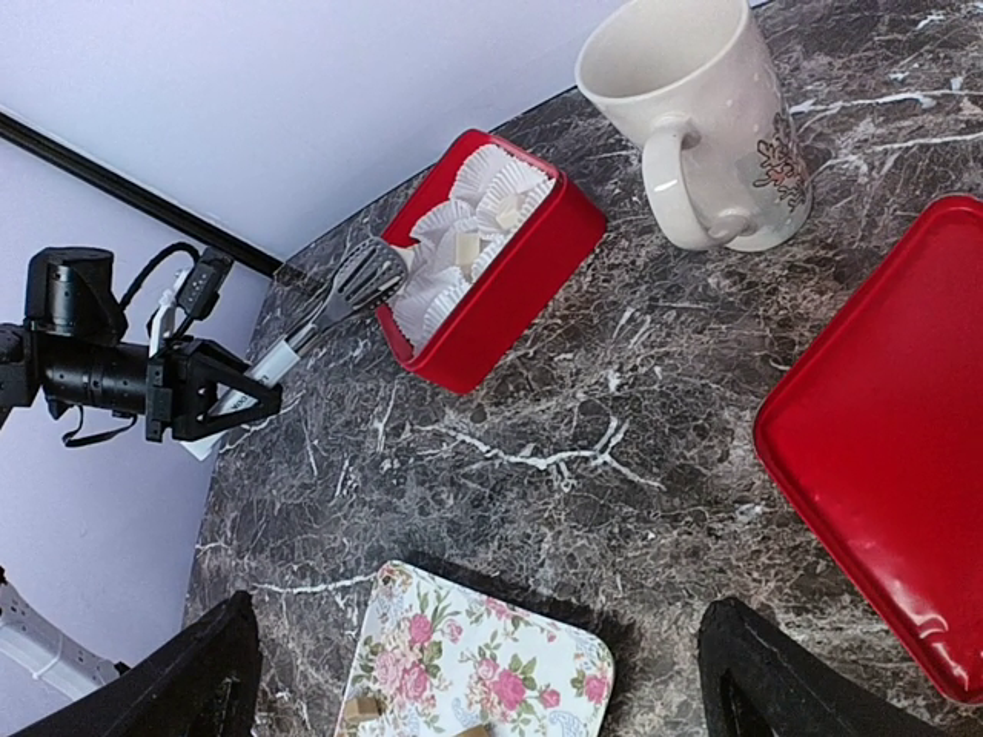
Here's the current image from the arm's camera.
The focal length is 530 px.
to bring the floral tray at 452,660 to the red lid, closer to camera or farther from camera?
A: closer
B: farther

A: closer

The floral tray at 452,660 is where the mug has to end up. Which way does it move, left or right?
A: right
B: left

B: left

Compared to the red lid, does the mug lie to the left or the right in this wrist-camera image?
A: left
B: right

A: left

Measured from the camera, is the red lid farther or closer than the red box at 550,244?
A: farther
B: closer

B: closer

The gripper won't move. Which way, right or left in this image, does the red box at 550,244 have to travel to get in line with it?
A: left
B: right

A: left

